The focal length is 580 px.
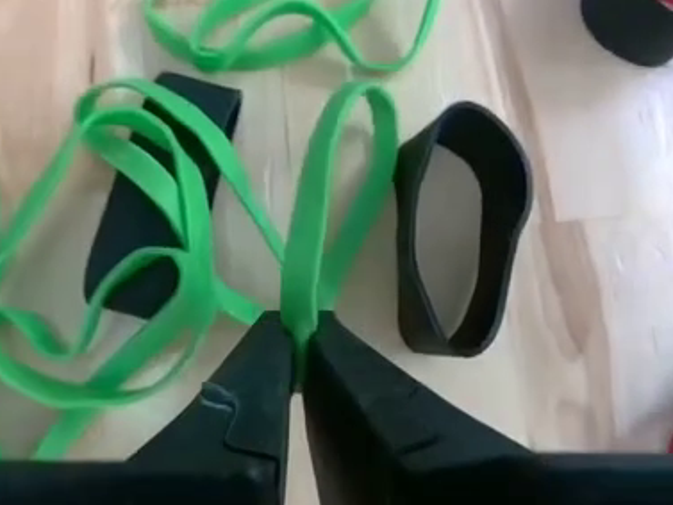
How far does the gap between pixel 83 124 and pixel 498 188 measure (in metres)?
0.095

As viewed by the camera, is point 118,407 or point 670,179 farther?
point 670,179

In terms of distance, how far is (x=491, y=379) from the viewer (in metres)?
0.137

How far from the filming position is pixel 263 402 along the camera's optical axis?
0.070 metres

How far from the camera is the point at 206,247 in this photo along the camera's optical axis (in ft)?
0.368

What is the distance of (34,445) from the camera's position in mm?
116

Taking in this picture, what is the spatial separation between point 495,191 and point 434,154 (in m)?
0.017

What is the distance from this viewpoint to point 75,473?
0.108 ft

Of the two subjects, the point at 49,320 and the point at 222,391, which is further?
the point at 49,320

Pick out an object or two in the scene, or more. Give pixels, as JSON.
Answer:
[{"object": "green rubber band", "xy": [306, 193]}]

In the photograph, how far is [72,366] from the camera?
11.9cm

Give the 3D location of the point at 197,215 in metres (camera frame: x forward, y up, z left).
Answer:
(0.112, 0.007, 0.028)

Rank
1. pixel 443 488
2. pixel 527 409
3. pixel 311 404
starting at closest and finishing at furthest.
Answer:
pixel 443 488, pixel 311 404, pixel 527 409

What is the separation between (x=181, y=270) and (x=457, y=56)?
9.1 centimetres

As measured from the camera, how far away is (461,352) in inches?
4.82

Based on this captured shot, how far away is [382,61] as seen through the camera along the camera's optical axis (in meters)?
0.147

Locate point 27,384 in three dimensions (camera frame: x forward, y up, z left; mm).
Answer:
(113, -28, 64)

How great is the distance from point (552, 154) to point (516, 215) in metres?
0.030
